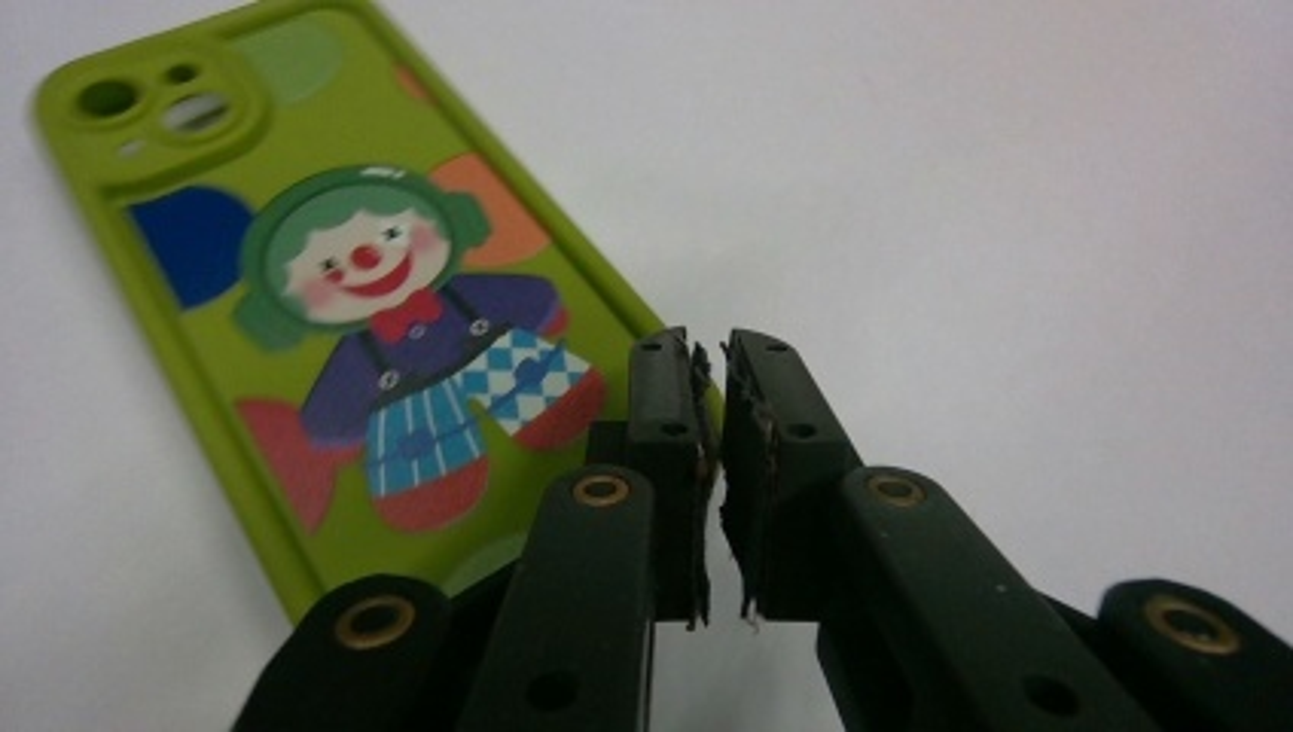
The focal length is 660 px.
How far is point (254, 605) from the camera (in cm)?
10.7
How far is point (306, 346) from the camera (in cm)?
11.6
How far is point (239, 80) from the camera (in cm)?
14.1
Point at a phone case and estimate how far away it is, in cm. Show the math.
Location: (391, 321)
Edge pixels: (169, 376), (538, 186)
Apparent span = sqrt((538 - 169)^2 + (376 - 186)^2) = 415 px
Actual span ≈ 7.5 cm
Distance = focal length * actual span / apparent span = 660 * 7.5 / 415 = 11.9 cm
